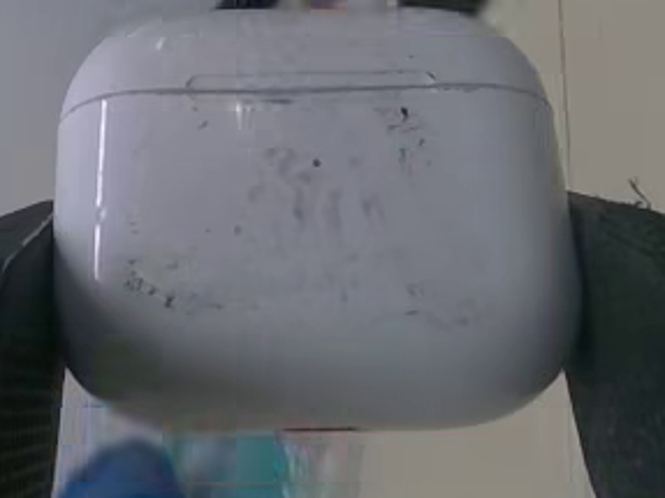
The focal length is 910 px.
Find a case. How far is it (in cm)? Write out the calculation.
Location: (311, 221)
Endpoints: (54, 218), (568, 218)
Apparent span = 568 - 54 = 514 px
Real span ~ 5.0 cm
Distance = focal length * real span / apparent span = 910 * 5.0 / 514 = 8.9 cm
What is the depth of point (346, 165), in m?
0.087
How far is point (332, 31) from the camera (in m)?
0.095
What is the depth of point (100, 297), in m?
0.084
